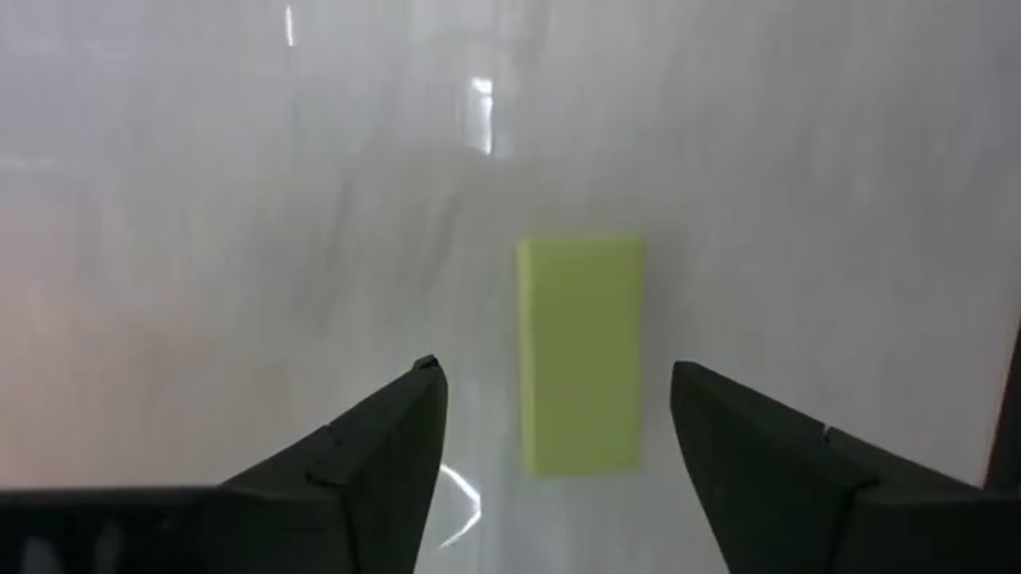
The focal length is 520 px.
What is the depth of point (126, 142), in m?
0.12
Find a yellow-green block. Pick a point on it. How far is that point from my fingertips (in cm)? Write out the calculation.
Where the fingertips would meet: pixel (563, 382), depth ~ 11.0 cm
Yellow-green block: pixel (583, 354), depth ~ 13.3 cm
Ahead = object depth - fingertip depth = 13.3 - 11.0 = 2.3 cm
Right of the fingertips ~ 0.7 cm
Down from the fingertips ~ -0.3 cm
Total distance = sqrt(ahead**2 + right**2 + down**2) = sqrt(2.3**2 + 0.7**2 + (-0.3)**2) = 2.4 cm
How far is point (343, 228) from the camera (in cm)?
13.0
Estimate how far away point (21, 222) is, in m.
0.12
